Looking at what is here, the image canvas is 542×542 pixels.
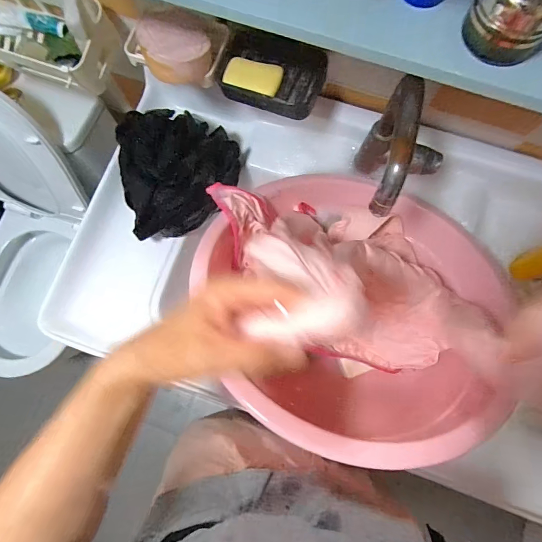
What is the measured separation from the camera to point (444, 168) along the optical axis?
54.0 centimetres

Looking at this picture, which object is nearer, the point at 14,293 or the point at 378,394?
the point at 378,394

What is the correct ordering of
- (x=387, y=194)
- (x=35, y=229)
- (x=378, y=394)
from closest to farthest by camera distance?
(x=387, y=194), (x=378, y=394), (x=35, y=229)

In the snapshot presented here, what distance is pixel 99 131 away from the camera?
79.9 centimetres

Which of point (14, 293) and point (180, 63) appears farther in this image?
point (14, 293)

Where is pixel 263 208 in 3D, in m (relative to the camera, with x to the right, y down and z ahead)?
(-0.012, -0.093, 0.525)

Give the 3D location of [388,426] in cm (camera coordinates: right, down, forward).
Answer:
(16.1, 21.3, 48.0)

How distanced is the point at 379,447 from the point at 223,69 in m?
0.507

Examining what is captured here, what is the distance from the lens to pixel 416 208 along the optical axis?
0.564 meters

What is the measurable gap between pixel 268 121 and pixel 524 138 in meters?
0.382

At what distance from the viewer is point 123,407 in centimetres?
25.9

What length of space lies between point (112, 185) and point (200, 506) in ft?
1.557

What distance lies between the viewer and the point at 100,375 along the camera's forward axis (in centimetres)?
25.1

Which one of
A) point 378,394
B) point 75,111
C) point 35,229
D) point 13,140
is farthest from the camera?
point 35,229

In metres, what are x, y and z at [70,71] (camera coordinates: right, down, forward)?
(-0.299, -0.296, 0.523)

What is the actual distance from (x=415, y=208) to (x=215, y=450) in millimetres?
458

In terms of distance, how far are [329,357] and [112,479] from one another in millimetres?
327

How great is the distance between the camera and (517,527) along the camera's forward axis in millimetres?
502

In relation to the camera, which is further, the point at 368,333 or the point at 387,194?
the point at 368,333

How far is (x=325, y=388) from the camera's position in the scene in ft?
1.726

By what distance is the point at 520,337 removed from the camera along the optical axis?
20.4cm

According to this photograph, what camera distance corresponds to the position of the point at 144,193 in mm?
528

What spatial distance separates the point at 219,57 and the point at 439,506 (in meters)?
0.754
